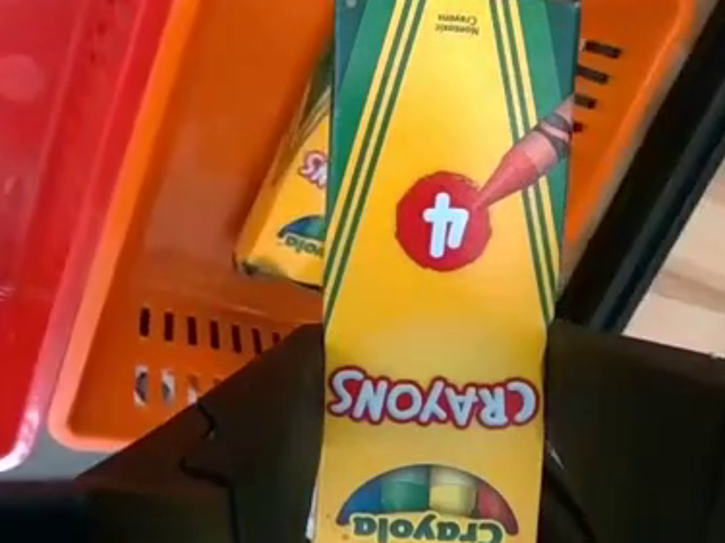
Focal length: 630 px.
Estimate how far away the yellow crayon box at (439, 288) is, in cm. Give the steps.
Actual size ≈ 3.4 cm
Opposite edges: (325, 280), (553, 296)
Size in the image = √((553 - 325)² + (296 - 280)²) = 229 px
Depth = focal length · actual size / size in the image = 630 · 3.4 / 229 = 9.4 cm
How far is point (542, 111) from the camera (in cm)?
9.1
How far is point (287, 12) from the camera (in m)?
0.174
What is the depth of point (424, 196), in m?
0.092
